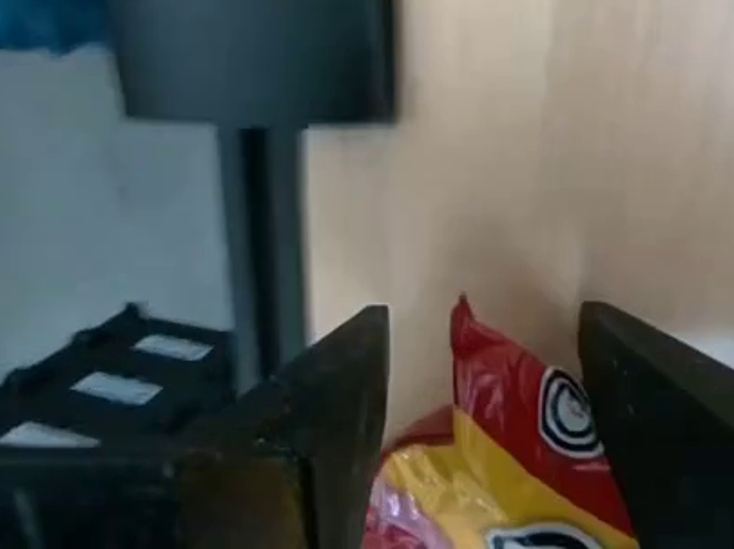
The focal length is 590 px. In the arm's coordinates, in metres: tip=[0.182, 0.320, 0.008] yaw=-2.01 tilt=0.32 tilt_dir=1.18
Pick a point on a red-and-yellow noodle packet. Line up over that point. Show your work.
Red-and-yellow noodle packet: pixel (519, 439)
Where the gripper would land: (482, 324)
Gap right in the picture ~ 0.010 m
Gap up in the picture ~ -0.009 m
Picture right, in the arm's axes = (cos(yaw), sin(yaw)) = (cos(-2.01), sin(-2.01)) = (-0.425, -0.905)
Picture up, in the arm's axes = (-sin(yaw), cos(yaw)) = (0.905, -0.425)
Move = gap right * picture right + gap up * picture up = 0.010 * (-0.425, -0.905) + (-0.009) * (0.905, -0.425) = (-0.012, -0.005) m
Target = tip + move = (0.182, 0.320) + (-0.012, -0.005) = (0.170, 0.315) m
Distance to move = sqrt((-0.012)**2 + (-0.005)**2) = 0.013 m
Lined up before the move (within 0.02 m)? 0.013 < 0.02, so yes
